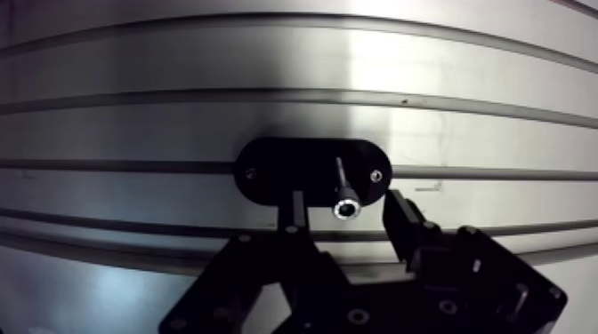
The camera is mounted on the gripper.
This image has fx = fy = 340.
### Distance from camera: which is greater, the bolt at column 343, row 188 or the spot at pixel column 443, row 214?
spot at pixel column 443, row 214

### Camera-to-spot at pixel column 188, row 167 range? Report lengths in cm. Roughly is fine.
24

### Give an estimate of the distance between the spot at pixel column 329, row 227 and the bolt at column 343, row 188. Report lengths in cm. Roughly is fine.
6

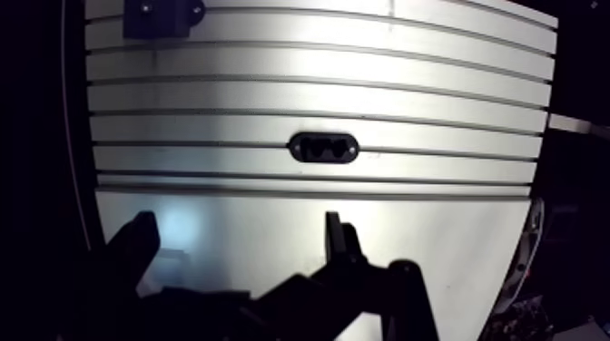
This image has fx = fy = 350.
### Distance from camera: which is greater, the spot at pixel column 546, row 25 or the spot at pixel column 541, row 311?
spot at pixel column 541, row 311

### Camera-to-spot at pixel column 294, row 255 range? Report lengths in cm. Roughly is fine.
58

### Give an estimate of the distance between the spot at pixel column 122, row 51 and the spot at pixel column 294, row 255. Report lengths in cm. Roughly is fine.
43

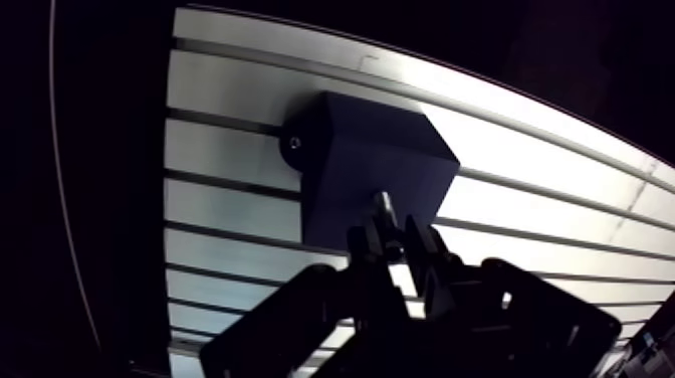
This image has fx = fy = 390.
### Distance from camera: which is greater, the slotted table at column 232, row 206 or the dark block at column 367, row 156?
slotted table

### Camera-to-spot at pixel column 180, row 351 range? Report lengths in cm. Roughly is fine.
39

### Give an estimate of the distance between the dark block at column 367, row 156 and the spot at pixel column 192, row 212. Report lengths in cm. Roughly is fine.
16

